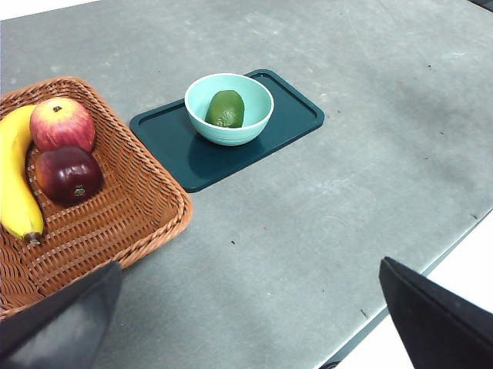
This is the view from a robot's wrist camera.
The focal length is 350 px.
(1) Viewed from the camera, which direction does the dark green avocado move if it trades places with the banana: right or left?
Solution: left
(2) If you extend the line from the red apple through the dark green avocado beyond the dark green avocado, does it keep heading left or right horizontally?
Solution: right
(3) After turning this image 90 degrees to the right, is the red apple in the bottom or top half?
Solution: top
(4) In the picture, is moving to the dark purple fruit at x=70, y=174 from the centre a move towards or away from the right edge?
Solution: away from
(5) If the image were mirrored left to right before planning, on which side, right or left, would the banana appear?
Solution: right
